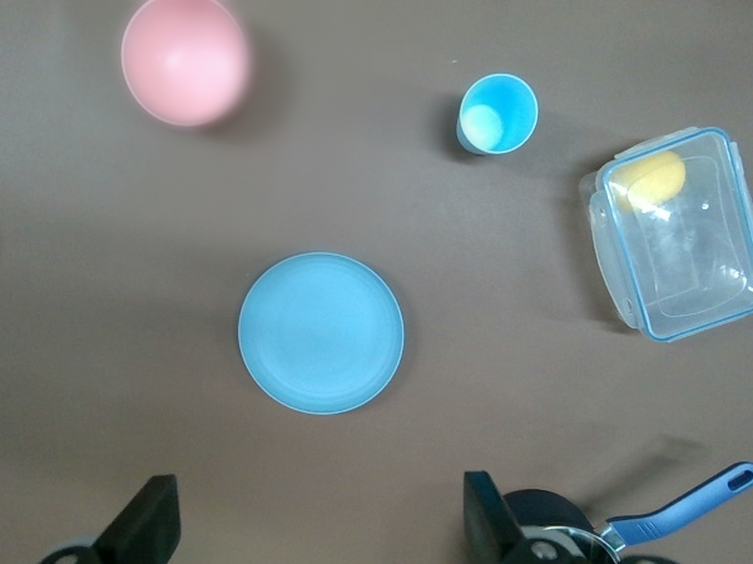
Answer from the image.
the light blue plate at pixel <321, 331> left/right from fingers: Left by 2.7 cm
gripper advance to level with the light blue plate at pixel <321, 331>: 44.2 cm
